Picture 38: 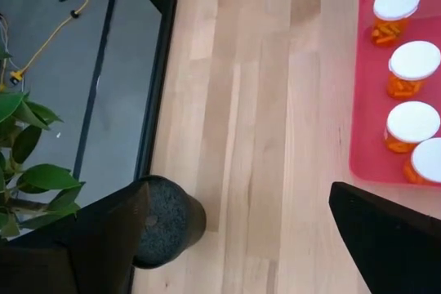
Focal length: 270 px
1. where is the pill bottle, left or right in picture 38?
right
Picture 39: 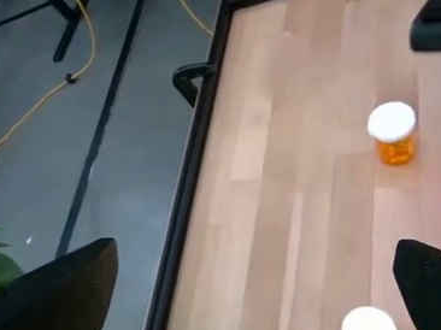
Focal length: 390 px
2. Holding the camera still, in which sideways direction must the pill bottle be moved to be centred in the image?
left
